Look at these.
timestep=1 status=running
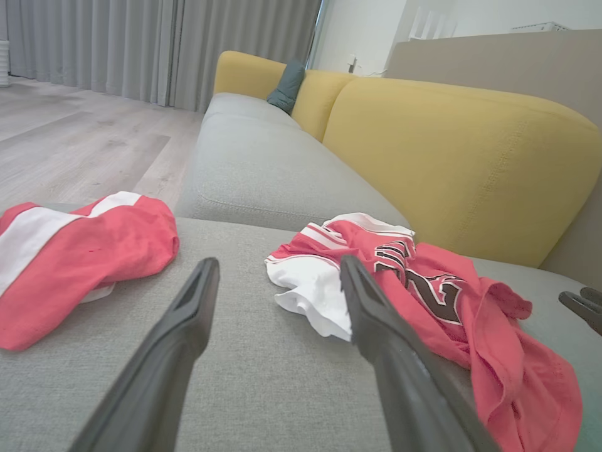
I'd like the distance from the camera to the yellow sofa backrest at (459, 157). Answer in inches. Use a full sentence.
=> The yellow sofa backrest at (459, 157) has a depth from the camera of 29.1 inches.
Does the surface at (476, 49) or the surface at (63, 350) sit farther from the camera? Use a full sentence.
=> When the surface at (476, 49) and the surface at (63, 350) are compared by camera distance, the farther is the surface at (476, 49).
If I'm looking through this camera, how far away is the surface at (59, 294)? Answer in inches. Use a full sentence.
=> The camera is separated from the surface at (59, 294) by 8.2 inches.
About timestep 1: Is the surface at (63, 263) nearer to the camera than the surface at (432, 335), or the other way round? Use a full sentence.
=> Checking the surface at (432, 335) against the surface at (63, 263), the one with less depth is the surface at (63, 263).
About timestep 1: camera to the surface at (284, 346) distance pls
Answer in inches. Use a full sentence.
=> Looking through the camera, the surface at (284, 346) is about 10.1 inches away.
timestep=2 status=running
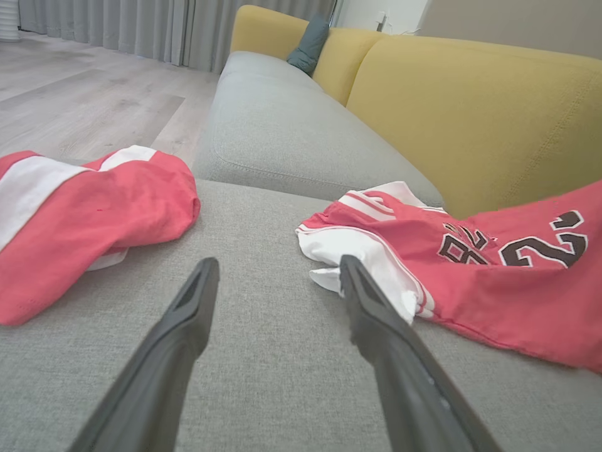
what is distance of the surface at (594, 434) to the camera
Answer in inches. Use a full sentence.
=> From the lens, the surface at (594, 434) is about 8.4 inches away.
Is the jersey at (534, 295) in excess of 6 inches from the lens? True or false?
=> True
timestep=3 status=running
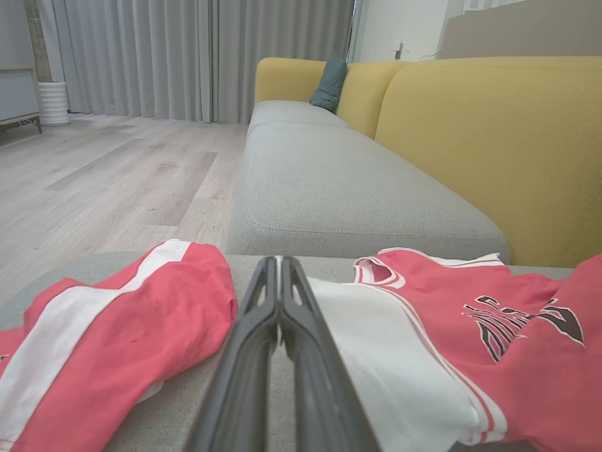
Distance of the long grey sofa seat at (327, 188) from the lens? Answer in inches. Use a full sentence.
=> The distance between the camera and the long grey sofa seat at (327, 188) comes out to 26.4 inches.
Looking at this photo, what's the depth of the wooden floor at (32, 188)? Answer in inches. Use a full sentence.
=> The wooden floor at (32, 188) lies at roughly 53.9 inches from the camera.
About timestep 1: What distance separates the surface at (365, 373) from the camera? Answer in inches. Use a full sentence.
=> The camera sees the surface at (365, 373) at a depth of 10.0 inches.
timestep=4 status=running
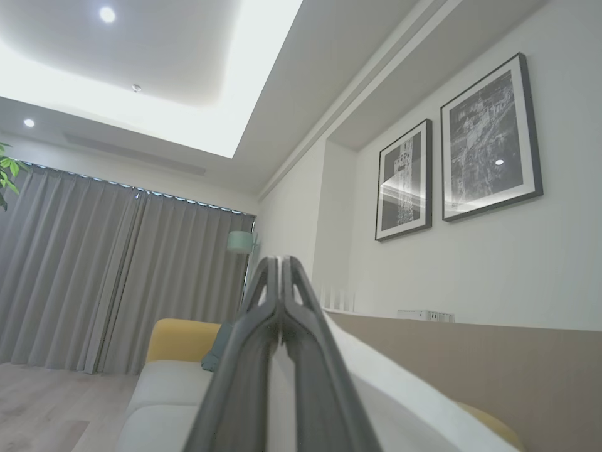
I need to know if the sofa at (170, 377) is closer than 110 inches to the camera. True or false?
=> True
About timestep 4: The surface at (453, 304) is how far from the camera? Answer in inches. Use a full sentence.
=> Judging by eye, the surface at (453, 304) is 52.5 inches from the camera.
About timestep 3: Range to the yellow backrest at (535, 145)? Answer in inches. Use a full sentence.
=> The estimated depth of the yellow backrest at (535, 145) from the camera is 25.6 inches.
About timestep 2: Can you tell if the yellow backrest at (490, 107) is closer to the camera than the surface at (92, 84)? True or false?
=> True
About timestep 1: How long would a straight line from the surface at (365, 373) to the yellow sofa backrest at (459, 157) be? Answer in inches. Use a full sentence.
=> The actual distance between the surface at (365, 373) and the yellow sofa backrest at (459, 157) is close to 25.2 inches.
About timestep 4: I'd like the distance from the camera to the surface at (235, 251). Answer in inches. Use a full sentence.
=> The surface at (235, 251) appears at a camera distance of 131.0 inches.
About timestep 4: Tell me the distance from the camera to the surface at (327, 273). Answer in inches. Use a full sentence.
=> From where the picture was taken, the surface at (327, 273) is about 82.2 inches away.
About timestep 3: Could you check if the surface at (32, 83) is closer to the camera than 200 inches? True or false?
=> True
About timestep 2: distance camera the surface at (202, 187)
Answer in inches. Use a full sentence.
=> The range from the camera to the surface at (202, 187) is 14.8 inches.
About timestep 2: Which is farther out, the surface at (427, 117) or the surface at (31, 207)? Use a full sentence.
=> Of the surface at (427, 117) and the surface at (31, 207), the one farther from the camera is the surface at (427, 117).
